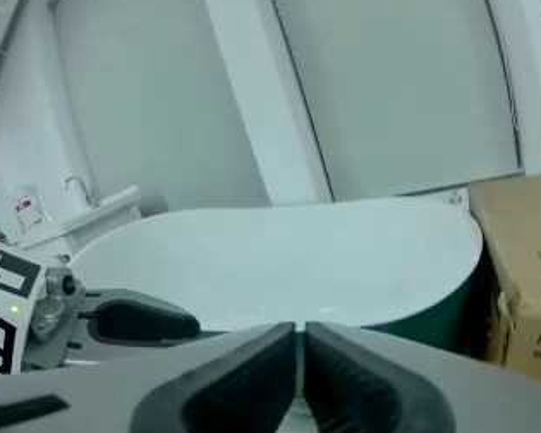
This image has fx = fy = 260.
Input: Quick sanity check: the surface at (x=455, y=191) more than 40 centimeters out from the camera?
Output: yes
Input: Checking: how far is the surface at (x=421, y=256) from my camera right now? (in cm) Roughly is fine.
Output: around 61 centimeters
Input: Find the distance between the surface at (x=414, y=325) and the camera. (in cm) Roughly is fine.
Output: around 34 centimeters
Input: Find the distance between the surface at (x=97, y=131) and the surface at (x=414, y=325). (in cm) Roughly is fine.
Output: around 201 centimeters
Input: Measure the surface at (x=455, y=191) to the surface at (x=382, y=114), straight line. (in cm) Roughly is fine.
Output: around 41 centimeters
